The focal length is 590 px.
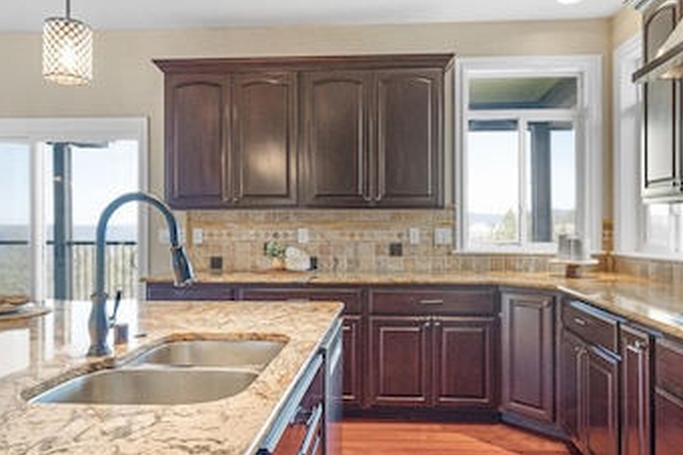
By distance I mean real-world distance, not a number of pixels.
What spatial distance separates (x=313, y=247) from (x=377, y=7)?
170cm

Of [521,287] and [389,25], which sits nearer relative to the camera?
[521,287]

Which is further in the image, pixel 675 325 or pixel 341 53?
pixel 341 53

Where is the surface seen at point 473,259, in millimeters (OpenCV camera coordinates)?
(950, 232, 4174)

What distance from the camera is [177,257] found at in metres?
1.62

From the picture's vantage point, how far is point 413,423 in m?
3.56

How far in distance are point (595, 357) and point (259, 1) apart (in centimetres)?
292

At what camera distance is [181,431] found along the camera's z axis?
90cm

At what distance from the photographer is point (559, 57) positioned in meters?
4.09

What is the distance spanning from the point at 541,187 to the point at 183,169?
98.5 inches

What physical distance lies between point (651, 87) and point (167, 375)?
2550 millimetres

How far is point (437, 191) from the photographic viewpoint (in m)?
3.83

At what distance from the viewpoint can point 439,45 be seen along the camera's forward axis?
4.19 m

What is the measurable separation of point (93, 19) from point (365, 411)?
3.26 m

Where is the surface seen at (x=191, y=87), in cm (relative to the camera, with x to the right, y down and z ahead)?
(-101, -94, 403)

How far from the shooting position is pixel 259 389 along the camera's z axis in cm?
115

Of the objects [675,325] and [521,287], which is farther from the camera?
[521,287]

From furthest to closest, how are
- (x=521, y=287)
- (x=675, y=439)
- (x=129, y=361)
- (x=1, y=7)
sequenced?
(x=1, y=7) → (x=521, y=287) → (x=675, y=439) → (x=129, y=361)

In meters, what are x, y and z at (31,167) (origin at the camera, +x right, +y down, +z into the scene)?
(-2.33, -0.45, 4.54)

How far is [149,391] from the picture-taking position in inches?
57.6

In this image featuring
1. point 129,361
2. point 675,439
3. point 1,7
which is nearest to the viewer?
point 129,361

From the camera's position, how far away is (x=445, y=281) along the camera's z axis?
3555 mm

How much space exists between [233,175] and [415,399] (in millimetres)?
1888
